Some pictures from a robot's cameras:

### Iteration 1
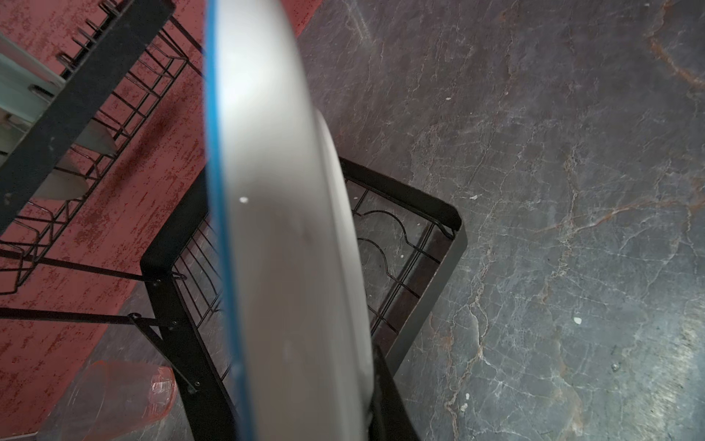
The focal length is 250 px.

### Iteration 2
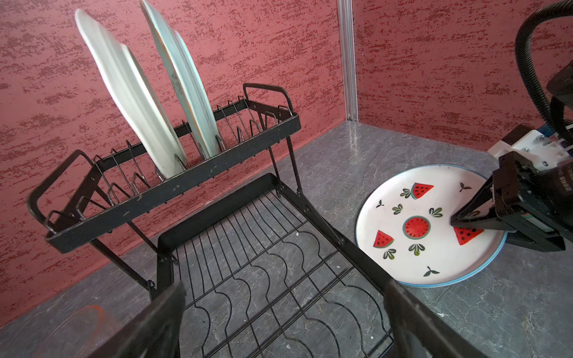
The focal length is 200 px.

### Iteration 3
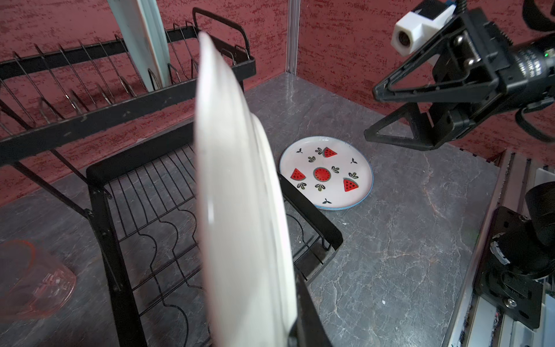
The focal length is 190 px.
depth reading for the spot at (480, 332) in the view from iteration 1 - 0.215 m
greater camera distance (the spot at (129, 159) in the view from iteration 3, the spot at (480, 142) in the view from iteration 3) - the spot at (480, 142) in the view from iteration 3
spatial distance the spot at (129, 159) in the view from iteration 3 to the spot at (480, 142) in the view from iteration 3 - 0.882 m
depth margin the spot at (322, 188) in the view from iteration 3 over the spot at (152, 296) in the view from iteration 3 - 0.118 m
